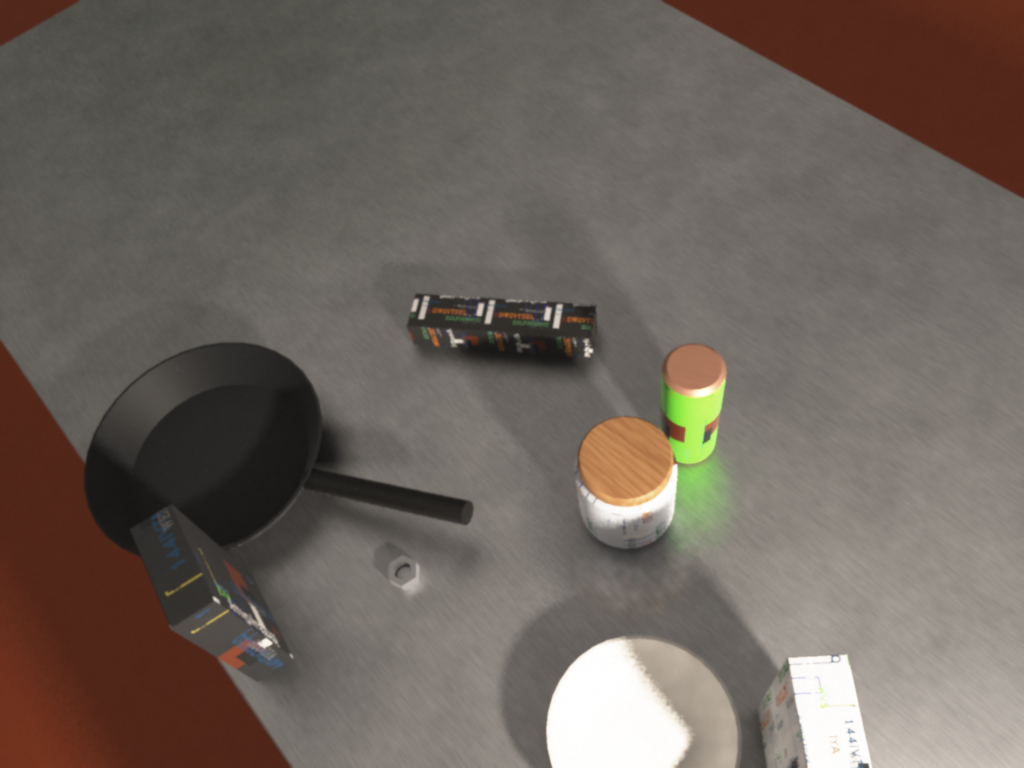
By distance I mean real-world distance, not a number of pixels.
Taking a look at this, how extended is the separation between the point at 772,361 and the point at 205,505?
0.584 metres

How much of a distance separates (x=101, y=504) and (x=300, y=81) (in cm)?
64.0

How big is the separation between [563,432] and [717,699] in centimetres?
28.8

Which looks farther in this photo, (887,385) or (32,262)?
(32,262)

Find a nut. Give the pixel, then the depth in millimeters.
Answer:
[398,566], 813 millimeters

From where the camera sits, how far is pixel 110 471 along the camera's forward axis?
885 millimetres

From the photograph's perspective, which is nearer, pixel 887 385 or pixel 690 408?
pixel 690 408

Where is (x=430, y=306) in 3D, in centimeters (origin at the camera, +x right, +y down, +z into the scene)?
(-8.6, -8.2, 92.8)

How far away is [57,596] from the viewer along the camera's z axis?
5.498ft

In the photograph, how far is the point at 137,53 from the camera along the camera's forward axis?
50.21 inches

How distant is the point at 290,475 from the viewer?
0.880 meters

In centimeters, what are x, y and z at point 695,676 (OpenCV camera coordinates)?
(14.9, 23.8, 71.7)

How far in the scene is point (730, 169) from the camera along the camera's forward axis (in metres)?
1.022

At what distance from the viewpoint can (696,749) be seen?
2.310 feet

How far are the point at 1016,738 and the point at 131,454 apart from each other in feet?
2.763

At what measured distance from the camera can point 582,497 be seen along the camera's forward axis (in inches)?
29.74

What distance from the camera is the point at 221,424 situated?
0.922 meters

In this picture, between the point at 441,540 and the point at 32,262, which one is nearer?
the point at 441,540
